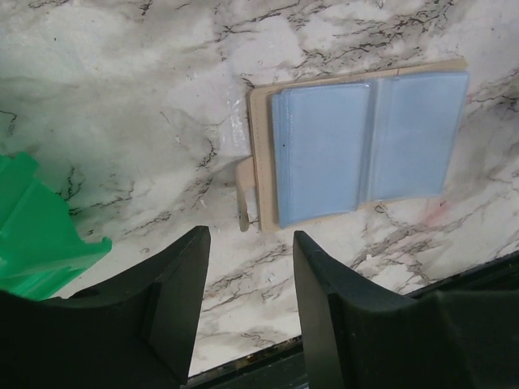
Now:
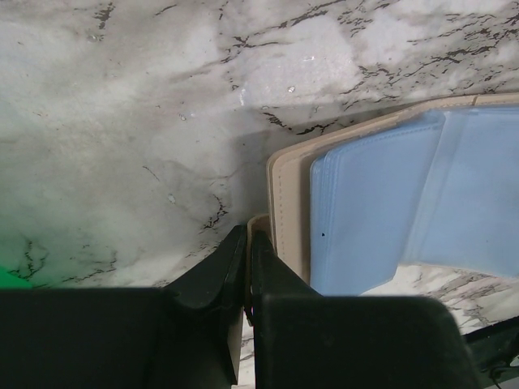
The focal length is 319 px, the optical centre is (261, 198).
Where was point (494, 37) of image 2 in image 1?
[388, 36]
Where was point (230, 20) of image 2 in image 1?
[221, 15]
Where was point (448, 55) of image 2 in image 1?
[360, 46]
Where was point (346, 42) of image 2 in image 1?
[294, 33]
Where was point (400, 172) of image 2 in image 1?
[336, 123]
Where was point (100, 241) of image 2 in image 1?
[123, 171]
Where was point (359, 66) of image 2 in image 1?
[303, 50]
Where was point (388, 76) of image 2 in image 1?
[323, 58]
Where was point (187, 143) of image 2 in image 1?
[191, 97]
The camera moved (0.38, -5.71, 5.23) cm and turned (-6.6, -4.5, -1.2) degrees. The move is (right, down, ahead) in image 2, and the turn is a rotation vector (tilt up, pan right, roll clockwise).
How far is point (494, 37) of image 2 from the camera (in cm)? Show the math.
In image 1: (388, 36)
Lens distortion: small
Corrected for the turn = (388, 36) rotated by (6.6, 4.5, 1.2) degrees = (433, -17)
Disparity in x = 433 - 494 = -61 px
Pixels from centre = 433 - 261 = 172 px
Depth = (focal length × move right - pixels from centre × move ahead) / disparity = (319 × 0.38 - 172 × 5.23) / (-61) = (121.22 - 899.56) / (-61) = -778.34 / (-61) = 12.8 cm
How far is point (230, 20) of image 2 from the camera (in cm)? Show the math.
In image 1: (221, 15)
Lens distortion: small
Corrected for the turn = (221, 15) rotated by (6.6, 4.5, 1.2) degrees = (249, -37)
Disparity in y = -37 - 20 = -57 px
Pixels from centre = -37 - 198 = -235 px
Depth = (focal length × move down - pixels from centre × move ahead) / disparity = (319 × (-5.71) - (-235) × 5.23) / (-57) = (-1821.49 - (-1229.05)) / (-57) = -592.44 / (-57) = 10.4 cm
